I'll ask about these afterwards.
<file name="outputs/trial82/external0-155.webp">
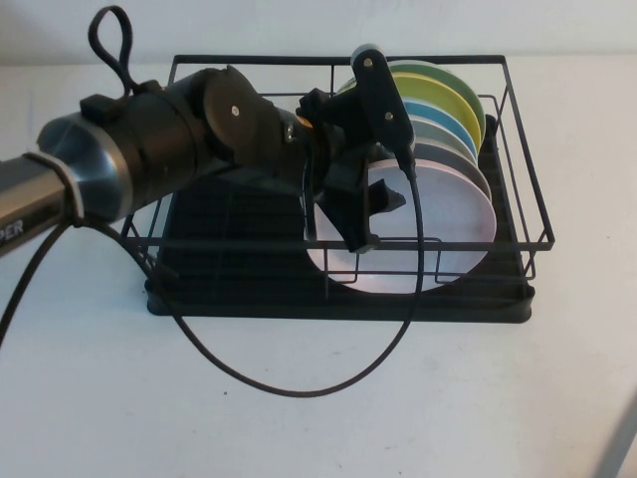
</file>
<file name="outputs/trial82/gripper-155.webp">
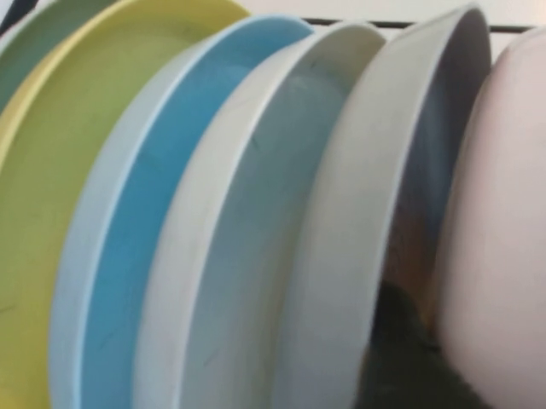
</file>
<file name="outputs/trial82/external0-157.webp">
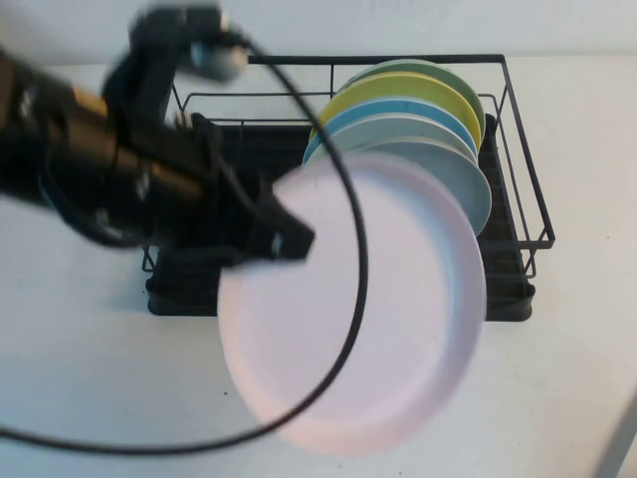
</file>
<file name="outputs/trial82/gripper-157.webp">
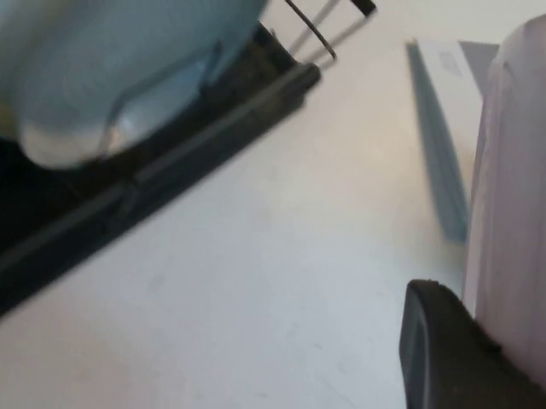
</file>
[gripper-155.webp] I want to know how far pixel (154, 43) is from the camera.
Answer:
0.171 meters
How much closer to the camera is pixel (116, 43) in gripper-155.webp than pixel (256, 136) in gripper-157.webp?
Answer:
0.255 meters
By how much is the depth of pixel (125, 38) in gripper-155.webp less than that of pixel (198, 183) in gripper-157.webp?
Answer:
0.224 meters
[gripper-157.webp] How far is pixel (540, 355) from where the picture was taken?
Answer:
0.091 meters
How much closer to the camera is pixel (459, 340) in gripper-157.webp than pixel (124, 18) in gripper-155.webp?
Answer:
0.073 meters
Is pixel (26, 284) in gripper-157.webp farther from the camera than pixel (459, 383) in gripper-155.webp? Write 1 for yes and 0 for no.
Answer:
1
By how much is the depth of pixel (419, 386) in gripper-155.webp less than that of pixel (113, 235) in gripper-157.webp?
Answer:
0.276 meters
